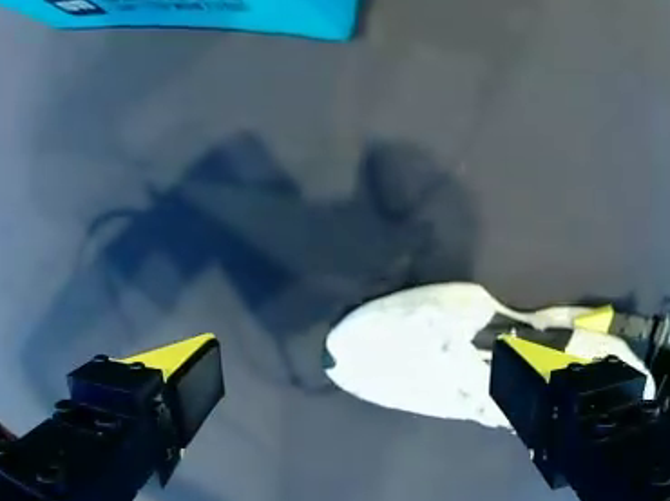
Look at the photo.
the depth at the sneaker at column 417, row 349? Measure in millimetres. ~276 mm
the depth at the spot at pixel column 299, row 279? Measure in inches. ~13.5 in
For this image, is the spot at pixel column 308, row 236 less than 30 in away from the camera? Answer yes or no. Yes
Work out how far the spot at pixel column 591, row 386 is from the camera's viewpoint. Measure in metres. ~0.066 m
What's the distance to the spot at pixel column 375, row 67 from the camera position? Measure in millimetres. ~301 mm
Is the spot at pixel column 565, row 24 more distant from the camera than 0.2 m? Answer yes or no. Yes
